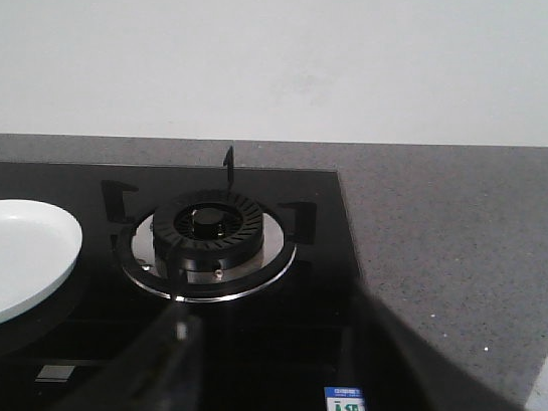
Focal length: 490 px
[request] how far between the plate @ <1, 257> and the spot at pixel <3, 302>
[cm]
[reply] around 6.9cm
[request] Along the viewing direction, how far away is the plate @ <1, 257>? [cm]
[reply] around 47.1cm
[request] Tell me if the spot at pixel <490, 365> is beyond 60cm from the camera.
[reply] no
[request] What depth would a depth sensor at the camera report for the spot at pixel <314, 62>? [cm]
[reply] around 68.7cm
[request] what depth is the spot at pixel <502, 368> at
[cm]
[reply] around 39.8cm
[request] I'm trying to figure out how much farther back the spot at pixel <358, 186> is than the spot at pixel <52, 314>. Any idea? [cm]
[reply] around 21.8cm
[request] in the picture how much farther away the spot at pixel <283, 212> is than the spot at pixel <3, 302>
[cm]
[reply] around 13.5cm
